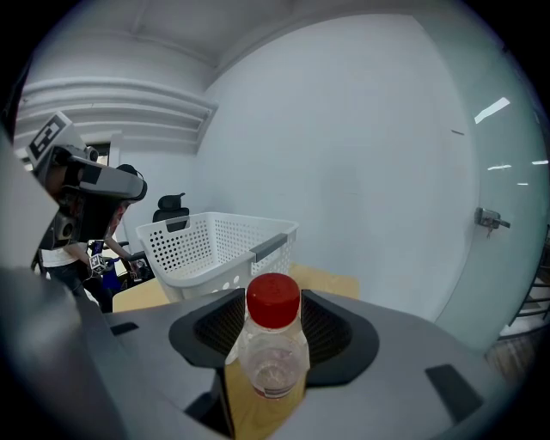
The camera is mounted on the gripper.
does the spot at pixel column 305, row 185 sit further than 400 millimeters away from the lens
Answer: yes
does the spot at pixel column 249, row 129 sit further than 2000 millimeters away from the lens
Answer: no
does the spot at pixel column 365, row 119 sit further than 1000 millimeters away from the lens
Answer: no
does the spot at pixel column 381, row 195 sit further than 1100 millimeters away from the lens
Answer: no
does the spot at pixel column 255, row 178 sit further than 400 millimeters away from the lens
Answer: yes
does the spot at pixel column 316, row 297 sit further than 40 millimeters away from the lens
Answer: yes
